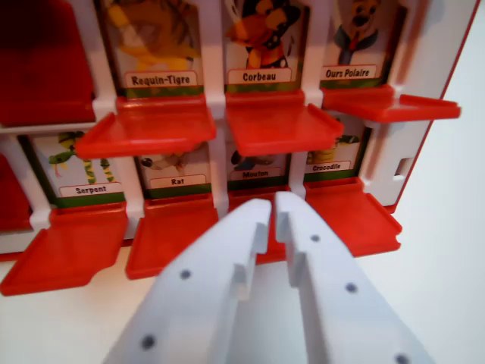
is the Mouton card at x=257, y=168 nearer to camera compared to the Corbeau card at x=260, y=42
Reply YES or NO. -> NO
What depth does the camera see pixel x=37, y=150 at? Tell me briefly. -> About 9 cm.
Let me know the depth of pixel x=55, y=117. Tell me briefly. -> Approximately 7 cm.
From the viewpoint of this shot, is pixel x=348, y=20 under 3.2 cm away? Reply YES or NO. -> NO
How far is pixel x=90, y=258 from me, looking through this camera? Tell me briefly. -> 8 cm or so.
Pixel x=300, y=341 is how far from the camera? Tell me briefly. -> About 11 cm from the camera.
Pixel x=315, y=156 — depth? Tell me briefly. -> Somewhere near 11 cm.
